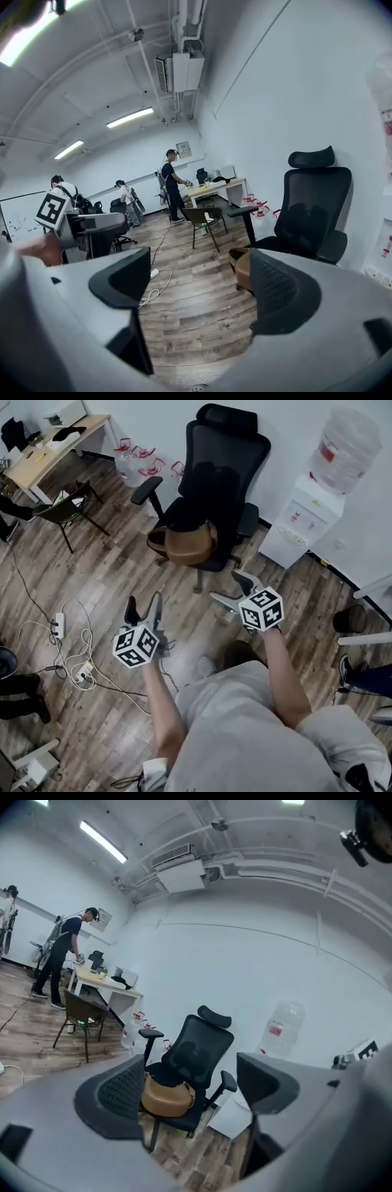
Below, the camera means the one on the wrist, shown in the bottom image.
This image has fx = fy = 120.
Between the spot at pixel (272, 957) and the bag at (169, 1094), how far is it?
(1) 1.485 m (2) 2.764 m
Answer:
(1) 1.485 m
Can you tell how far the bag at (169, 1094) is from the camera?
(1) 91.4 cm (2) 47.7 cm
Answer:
(2) 47.7 cm
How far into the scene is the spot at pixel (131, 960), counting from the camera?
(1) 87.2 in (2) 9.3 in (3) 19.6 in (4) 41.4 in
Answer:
(1) 87.2 in
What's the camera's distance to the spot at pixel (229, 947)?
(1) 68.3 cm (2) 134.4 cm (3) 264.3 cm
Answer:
(2) 134.4 cm
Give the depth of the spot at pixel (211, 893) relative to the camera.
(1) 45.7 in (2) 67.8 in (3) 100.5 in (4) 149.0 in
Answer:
(2) 67.8 in
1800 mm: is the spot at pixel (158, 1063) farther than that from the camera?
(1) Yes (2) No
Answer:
(2) No
